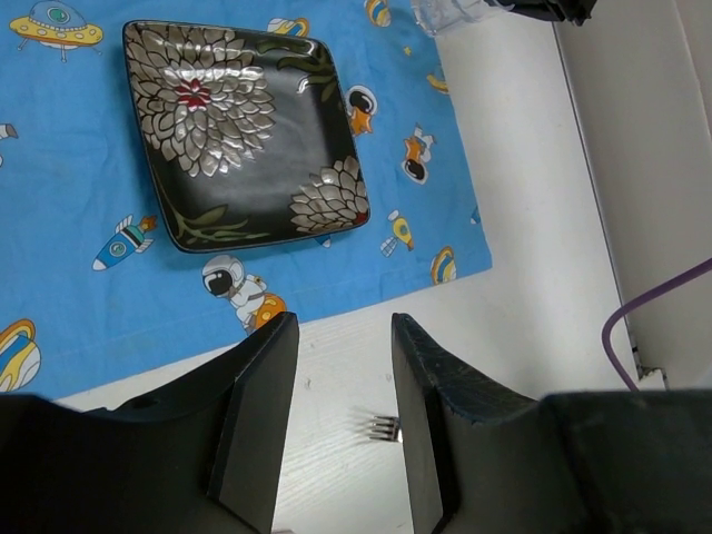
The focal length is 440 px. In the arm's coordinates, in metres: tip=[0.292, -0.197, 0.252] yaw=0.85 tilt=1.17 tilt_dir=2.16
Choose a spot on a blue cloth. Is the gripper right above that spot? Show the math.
Blue cloth: pixel (141, 314)
Spot straight below the gripper: (197, 346)
Gap right in the picture ≈ -0.043 m
Gap up in the picture ≈ 0.023 m
Picture right, in the arm's axes = (cos(yaw), sin(yaw)) = (cos(0.85), sin(0.85)) = (0.660, 0.751)
Picture up, in the arm's axes = (-sin(yaw), cos(yaw)) = (-0.751, 0.660)
Move = gap right · picture right + gap up · picture up = -0.043 · (0.660, 0.751) + 0.023 · (-0.751, 0.660) = (-0.046, -0.017) m
Target = tip + move = (0.292, -0.197) + (-0.046, -0.017) = (0.246, -0.214) m
Distance to move = √((-0.046)² + (-0.017)²) = 0.049 m
Lined up (within 0.02 m)? 0.049 ≥ 0.02, so no
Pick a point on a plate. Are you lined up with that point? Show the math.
Plate: pixel (240, 108)
Spot straight below the gripper: (197, 346)
Gap right in the picture ≈ 0.018 m
Gap up in the picture ≈ 0.209 m
Picture right, in the arm's axes = (cos(yaw), sin(yaw)) = (cos(0.85), sin(0.85)) = (0.660, 0.751)
Picture up, in the arm's axes = (-sin(yaw), cos(yaw)) = (-0.751, 0.660)
Move = gap right · picture right + gap up · picture up = 0.018 · (0.660, 0.751) + 0.209 · (-0.751, 0.660) = (-0.145, 0.151) m
Target = tip + move = (0.292, -0.197) + (-0.145, 0.151) = (0.147, -0.046) m
Distance to move = √((-0.145)² + 0.151²) = 0.209 m
Lined up (within 0.02 m)? 0.209 ≥ 0.02, so no
